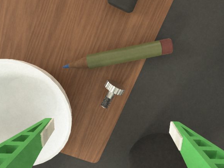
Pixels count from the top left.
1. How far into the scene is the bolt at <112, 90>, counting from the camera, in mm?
194mm
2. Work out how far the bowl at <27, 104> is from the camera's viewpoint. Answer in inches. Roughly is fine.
9in
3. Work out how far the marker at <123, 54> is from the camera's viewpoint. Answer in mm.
189mm
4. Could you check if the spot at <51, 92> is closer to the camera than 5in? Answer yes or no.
no
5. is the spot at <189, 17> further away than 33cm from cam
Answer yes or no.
no
